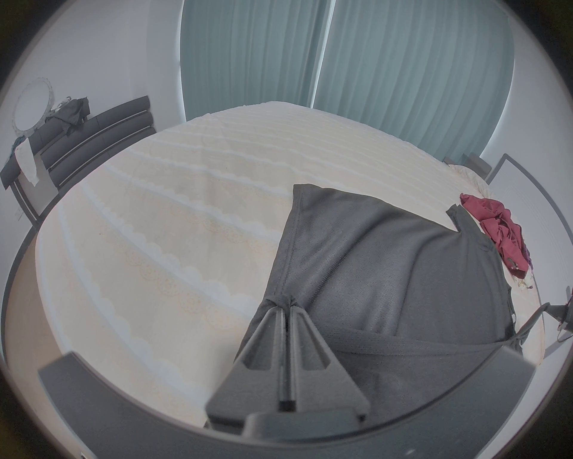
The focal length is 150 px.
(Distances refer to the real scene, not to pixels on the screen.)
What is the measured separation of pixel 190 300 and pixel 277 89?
5.679 ft

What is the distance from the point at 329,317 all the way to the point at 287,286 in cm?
4.3

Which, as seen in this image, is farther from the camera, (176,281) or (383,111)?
(383,111)

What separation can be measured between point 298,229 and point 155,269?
15.5 centimetres

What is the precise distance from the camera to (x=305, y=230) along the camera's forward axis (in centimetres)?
17.1

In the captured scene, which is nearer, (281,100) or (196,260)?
(196,260)

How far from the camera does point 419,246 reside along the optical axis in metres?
0.183

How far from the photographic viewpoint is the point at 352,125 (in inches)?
29.16

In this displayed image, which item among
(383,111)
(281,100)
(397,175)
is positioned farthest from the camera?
(281,100)

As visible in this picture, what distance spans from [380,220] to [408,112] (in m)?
1.546

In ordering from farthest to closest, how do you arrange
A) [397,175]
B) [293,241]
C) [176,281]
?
[397,175] > [293,241] > [176,281]

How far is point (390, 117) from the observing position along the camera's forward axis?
40.03 inches

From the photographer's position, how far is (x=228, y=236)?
0.161 meters

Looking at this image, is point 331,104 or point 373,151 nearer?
point 373,151

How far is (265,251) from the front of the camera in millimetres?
155

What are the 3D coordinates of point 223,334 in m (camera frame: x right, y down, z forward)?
(-0.048, 0.080, 0.100)

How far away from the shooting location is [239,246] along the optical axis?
154mm

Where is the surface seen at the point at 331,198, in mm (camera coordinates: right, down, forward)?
(62, -42, 205)

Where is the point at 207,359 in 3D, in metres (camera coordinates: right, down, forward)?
(-0.057, 0.095, 0.085)

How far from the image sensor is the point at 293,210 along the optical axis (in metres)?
0.192

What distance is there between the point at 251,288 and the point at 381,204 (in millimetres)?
210

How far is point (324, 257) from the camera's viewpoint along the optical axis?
149 mm

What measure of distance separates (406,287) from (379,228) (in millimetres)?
85
